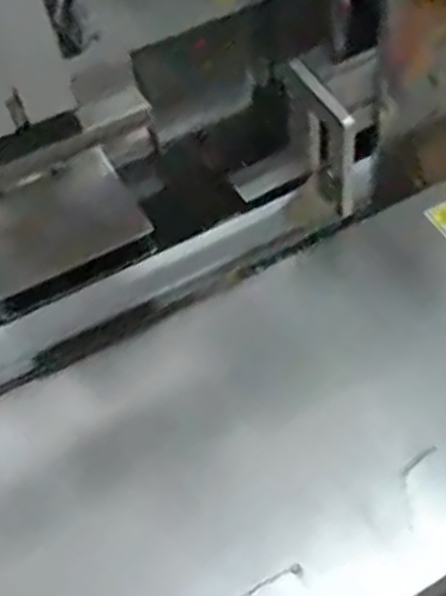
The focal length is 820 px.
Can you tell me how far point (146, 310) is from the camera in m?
0.694

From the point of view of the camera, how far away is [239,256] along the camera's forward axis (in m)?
0.666

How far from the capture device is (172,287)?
68.6 cm

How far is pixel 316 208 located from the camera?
63.3 cm

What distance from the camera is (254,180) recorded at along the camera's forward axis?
0.627m

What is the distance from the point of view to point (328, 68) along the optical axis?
24.75 inches

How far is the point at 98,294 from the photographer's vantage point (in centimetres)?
69.9

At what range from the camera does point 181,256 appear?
676mm
